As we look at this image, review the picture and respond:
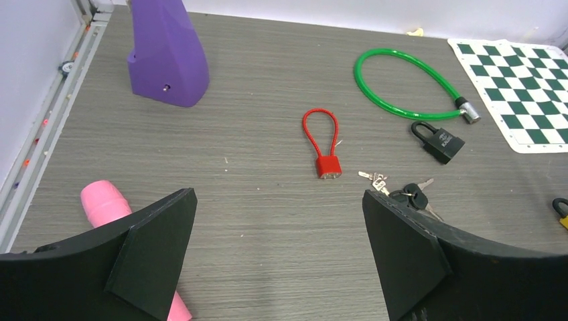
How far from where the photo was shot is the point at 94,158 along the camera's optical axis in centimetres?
41.1

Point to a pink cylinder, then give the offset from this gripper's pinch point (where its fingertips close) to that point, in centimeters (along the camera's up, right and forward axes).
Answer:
[107,204], offset (-3.3, -20.7, 19.3)

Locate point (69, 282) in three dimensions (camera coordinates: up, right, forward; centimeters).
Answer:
(-2.6, -4.6, 6.2)

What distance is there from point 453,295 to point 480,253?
1.4cm

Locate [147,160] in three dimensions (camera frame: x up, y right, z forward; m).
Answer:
(0.002, -0.200, 0.423)

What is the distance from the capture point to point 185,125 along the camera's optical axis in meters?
0.464

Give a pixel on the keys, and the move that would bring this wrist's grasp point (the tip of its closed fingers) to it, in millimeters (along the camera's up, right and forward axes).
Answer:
(412, 195), offset (-34, 198, 289)

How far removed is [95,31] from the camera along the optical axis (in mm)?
564

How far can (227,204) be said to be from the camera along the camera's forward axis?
406 mm

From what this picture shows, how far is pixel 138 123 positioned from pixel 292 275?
32.7 cm

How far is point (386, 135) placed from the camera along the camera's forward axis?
51.5 centimetres

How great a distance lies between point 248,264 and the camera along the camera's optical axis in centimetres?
36.8

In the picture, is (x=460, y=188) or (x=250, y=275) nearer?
(x=250, y=275)

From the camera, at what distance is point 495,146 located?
0.540 metres

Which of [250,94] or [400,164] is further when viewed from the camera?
[250,94]

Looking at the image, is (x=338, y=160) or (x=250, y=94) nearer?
(x=338, y=160)

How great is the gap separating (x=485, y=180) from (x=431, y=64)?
0.958ft

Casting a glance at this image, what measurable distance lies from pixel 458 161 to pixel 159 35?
0.519 meters

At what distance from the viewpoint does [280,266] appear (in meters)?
0.373

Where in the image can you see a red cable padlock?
[325,157]
